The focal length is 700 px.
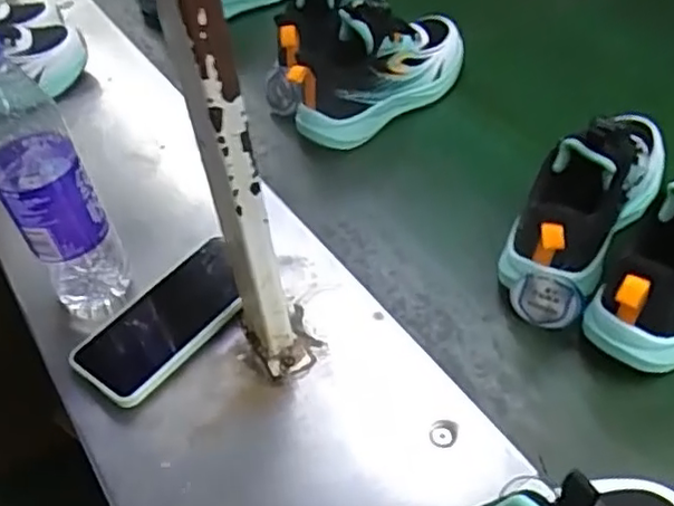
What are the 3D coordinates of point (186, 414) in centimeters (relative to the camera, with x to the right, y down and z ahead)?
(-10.6, 11.4, 48.6)

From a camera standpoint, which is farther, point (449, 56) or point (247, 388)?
point (449, 56)

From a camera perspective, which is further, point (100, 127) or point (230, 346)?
point (100, 127)

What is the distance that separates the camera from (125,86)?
2.616ft

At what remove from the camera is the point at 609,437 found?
0.474 m

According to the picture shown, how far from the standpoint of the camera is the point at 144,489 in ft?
1.480

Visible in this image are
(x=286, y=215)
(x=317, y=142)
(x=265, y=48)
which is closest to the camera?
(x=286, y=215)

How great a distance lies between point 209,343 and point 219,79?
239 millimetres

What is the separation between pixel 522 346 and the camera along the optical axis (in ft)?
1.738

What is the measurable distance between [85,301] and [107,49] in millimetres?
423

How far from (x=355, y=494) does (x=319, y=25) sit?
501 millimetres

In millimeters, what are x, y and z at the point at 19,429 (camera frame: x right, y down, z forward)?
(-477, 264, 1022)

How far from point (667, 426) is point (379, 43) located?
16.03 inches

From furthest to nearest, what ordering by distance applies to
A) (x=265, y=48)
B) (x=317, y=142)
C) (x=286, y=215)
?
(x=265, y=48)
(x=317, y=142)
(x=286, y=215)

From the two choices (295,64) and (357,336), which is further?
(295,64)

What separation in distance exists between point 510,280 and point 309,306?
0.507 feet

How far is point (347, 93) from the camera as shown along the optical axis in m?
0.669

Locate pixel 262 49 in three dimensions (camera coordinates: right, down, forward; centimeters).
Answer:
(-9.1, -24.5, 87.3)

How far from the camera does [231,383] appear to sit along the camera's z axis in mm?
504

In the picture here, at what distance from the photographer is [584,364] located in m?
0.517

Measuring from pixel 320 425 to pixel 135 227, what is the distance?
290 mm

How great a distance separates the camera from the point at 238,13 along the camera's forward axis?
2.966 ft

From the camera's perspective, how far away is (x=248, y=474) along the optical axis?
1.497 feet
